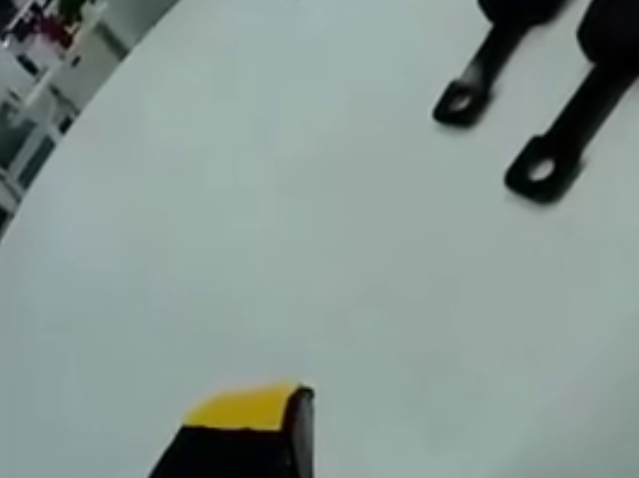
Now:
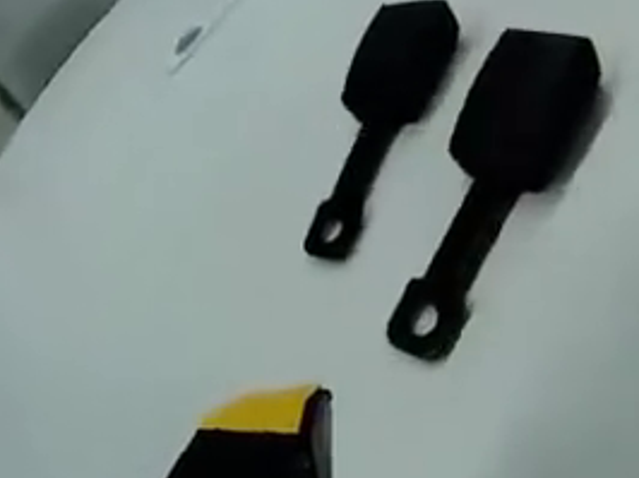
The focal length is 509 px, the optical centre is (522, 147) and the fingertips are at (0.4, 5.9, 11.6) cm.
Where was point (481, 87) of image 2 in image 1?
out of view
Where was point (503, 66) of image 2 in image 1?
out of view
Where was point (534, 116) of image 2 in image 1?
out of view
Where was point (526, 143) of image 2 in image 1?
out of view
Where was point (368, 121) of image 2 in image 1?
[499, 22]
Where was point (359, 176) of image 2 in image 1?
[489, 62]
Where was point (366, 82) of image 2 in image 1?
out of view
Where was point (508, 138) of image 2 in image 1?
[627, 33]
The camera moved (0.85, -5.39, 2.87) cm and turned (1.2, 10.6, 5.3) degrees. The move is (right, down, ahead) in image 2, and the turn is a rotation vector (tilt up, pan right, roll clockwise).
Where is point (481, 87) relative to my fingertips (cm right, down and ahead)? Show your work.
Same point in image 1: out of view, so can't triangulate
Depth: about 23.6 cm
Right of the camera = (x - centre x) * depth / focal length = (481 - 522) * 23.6 / 509 = -1.9 cm
Down from the camera = (y - centre y) * depth / focal length = (87 - 147) * 23.6 / 509 = -2.8 cm
Offset = (right, down, depth) - fingertips = (-1.9, -2.8, 23.6) - (0.4, 5.9, 11.6) = (-2.3, -8.7, 12.0) cm
Between the fingers? no
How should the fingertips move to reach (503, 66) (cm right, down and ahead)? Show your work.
Same point in image 1: out of view, so can't triangulate
Depth: about 23.7 cm
Right of the camera = (x - centre x) * depth / focal length = (503 - 522) * 23.7 / 509 = -0.9 cm
Down from the camera = (y - centre y) * depth / focal length = (66 - 147) * 23.7 / 509 = -3.8 cm
Offset = (right, down, depth) - fingertips = (-0.9, -3.8, 23.7) - (0.4, 5.9, 11.6) = (-1.3, -9.7, 12.1) cm
Between the fingers? no
